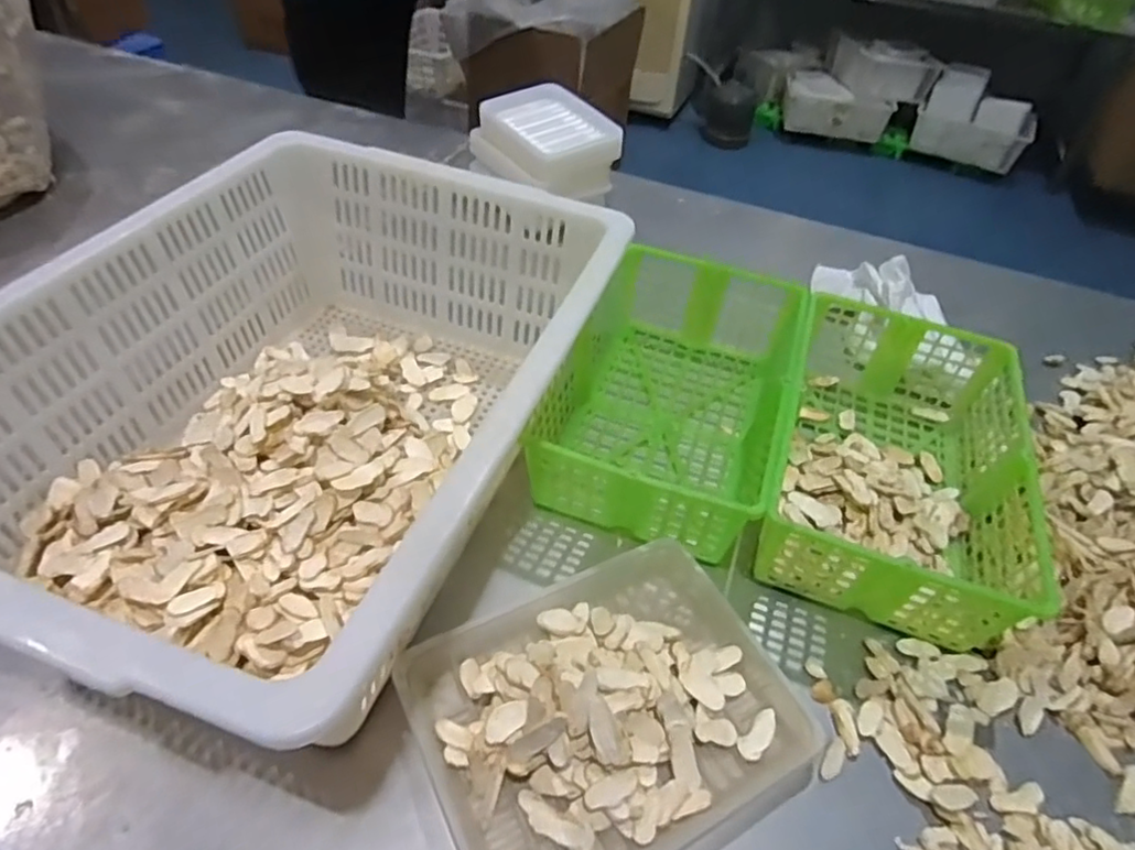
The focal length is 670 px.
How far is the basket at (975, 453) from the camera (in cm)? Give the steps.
Edges: (905, 314), (905, 635)
Physical size: about 31.0 cm
Apparent size = 635 - 314 = 321 px
Depth = focal length * physical size / apparent size = 670 * 31.0 / 321 = 64.7 cm
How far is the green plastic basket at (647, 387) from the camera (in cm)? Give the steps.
Edges: (709, 260), (632, 537)
Physical size: about 29.0 cm
Apparent size = sqrt((709 - 632)^2 + (537 - 260)^2) = 288 px
Depth = focal length * physical size / apparent size = 670 * 29.0 / 288 = 67.5 cm
